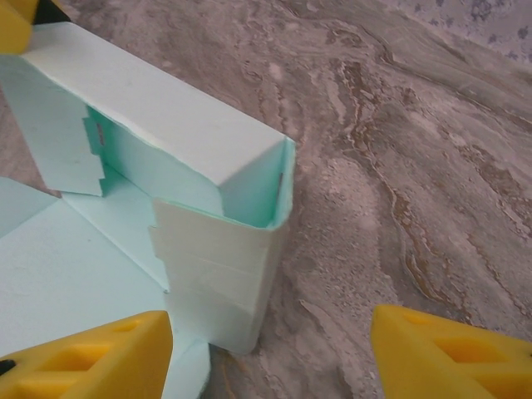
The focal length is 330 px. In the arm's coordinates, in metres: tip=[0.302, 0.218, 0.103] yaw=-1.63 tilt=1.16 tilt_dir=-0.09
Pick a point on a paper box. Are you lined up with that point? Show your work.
Paper box: pixel (169, 218)
Going straight down, the gripper lands at: (258, 387)
Error right in the image ≈ -0.034 m
Error up in the image ≈ 0.034 m
Image right, in the arm's axes = (cos(yaw), sin(yaw)) = (cos(-1.63), sin(-1.63)) = (-0.059, -0.998)
Image up, in the arm's axes = (-sin(yaw), cos(yaw)) = (0.998, -0.059)
Move = error right × image right + error up × image up = -0.034 × (-0.059, -0.998) + 0.034 × (0.998, -0.059) = (0.036, 0.032) m
Target = tip + move = (0.302, 0.218) + (0.036, 0.032) = (0.338, 0.250) m
Length of the move = √(0.036² + 0.032²) = 0.048 m
Lined up (within 0.02 m)? 0.048 ≥ 0.02, so no
